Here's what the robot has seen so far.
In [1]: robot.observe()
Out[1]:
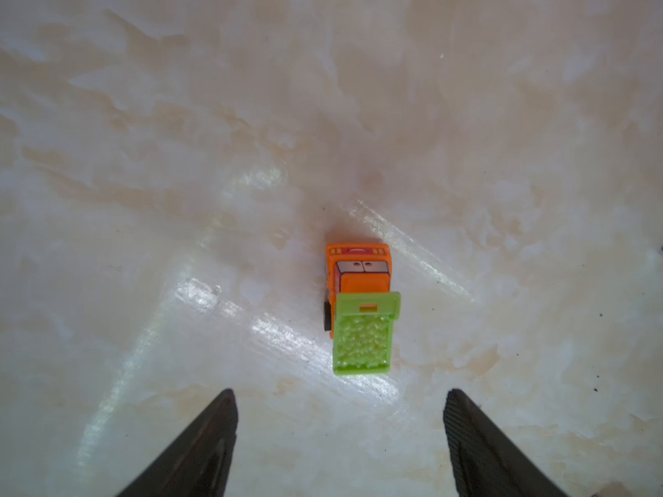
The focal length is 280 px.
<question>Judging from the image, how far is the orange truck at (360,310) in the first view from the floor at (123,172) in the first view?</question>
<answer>Approximately 11.0 cm.</answer>
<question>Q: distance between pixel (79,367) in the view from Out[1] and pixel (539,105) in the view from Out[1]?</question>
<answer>Approximately 24.6 cm.</answer>
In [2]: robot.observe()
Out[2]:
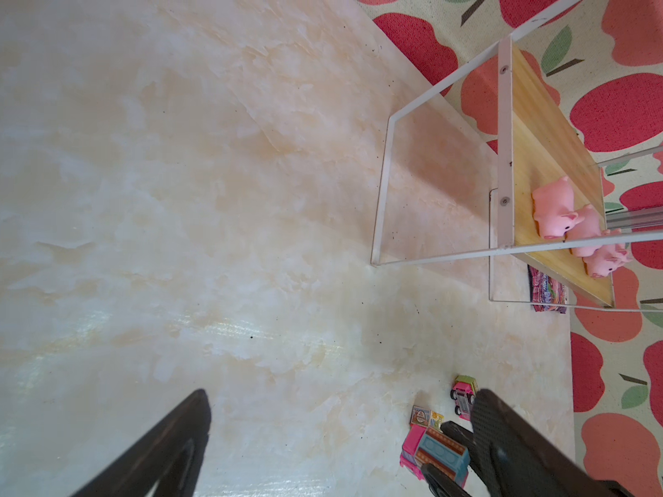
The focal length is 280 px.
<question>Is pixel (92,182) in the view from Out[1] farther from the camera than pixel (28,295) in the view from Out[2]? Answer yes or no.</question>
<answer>No.</answer>
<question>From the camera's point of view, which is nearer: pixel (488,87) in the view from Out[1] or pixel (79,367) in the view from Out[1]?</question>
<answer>Pixel (488,87) in the view from Out[1].</answer>
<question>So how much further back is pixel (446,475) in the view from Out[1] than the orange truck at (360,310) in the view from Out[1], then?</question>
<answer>Approximately 7.4 cm.</answer>
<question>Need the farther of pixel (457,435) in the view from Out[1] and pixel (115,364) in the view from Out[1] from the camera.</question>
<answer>Pixel (115,364) in the view from Out[1].</answer>
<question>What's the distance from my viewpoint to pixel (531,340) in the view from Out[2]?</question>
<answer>Approximately 56.3 cm.</answer>
